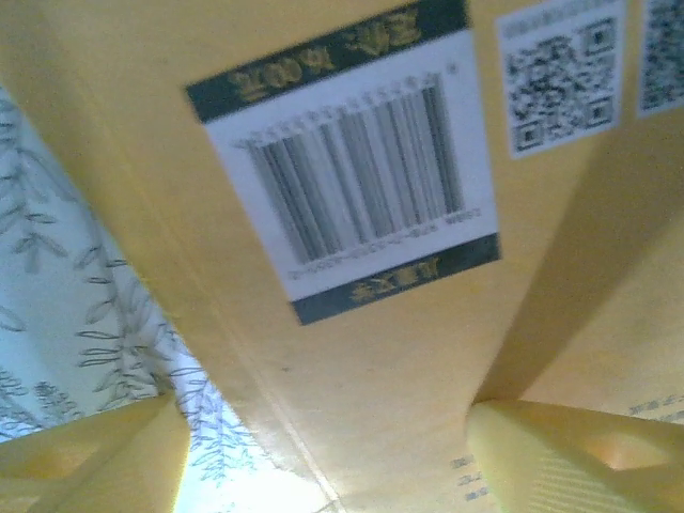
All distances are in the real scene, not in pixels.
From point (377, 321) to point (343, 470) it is 4.4 cm.
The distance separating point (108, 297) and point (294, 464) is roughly 5.3 cm.
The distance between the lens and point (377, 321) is 7.1 cm.
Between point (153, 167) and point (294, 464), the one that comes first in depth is point (153, 167).
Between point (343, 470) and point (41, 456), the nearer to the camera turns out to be point (41, 456).
